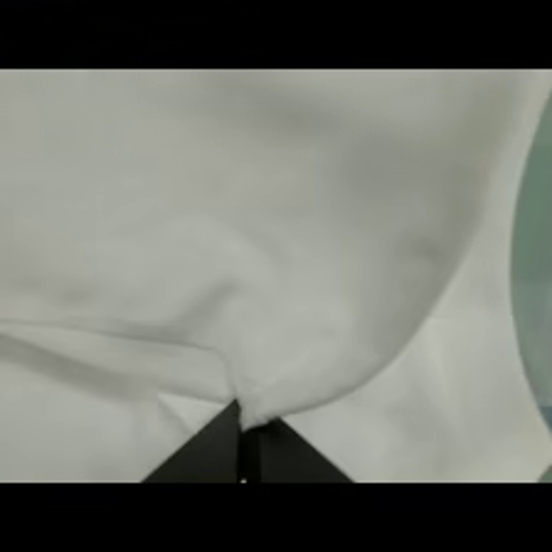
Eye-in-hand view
point <523, 230> vs point <405, 442> nearer: Point <523, 230>
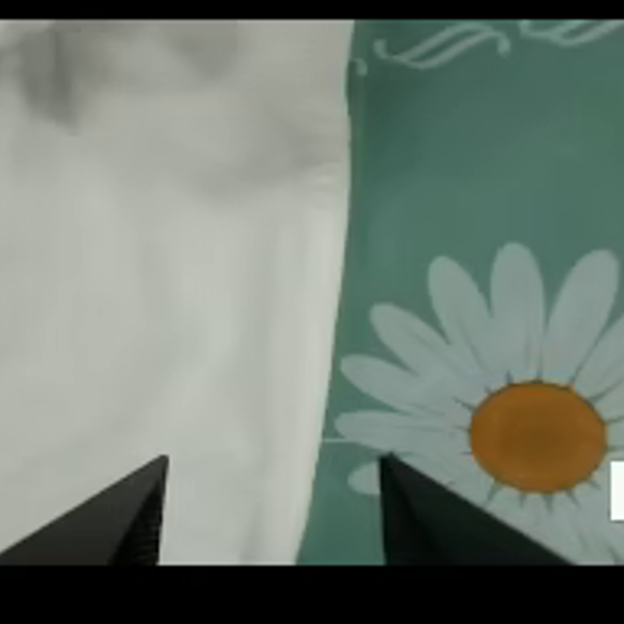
point <326, 63> vs point <40, 183> nearer: Point <326, 63>
